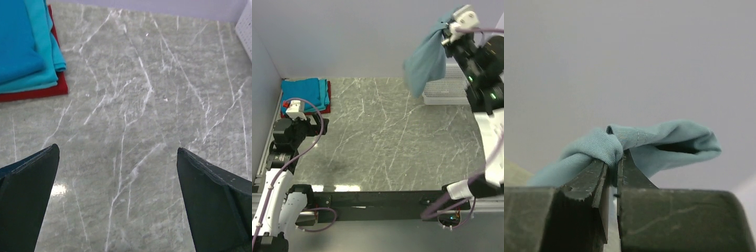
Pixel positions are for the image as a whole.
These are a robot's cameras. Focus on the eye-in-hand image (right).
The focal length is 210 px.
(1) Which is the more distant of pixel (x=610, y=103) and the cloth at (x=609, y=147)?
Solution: pixel (x=610, y=103)
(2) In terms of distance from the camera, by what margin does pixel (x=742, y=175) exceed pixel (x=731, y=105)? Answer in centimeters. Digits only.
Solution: 9.0
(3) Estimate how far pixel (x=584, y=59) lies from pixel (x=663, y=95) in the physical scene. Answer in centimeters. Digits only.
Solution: 20.5
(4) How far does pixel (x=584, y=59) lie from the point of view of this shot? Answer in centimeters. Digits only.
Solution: 48.2
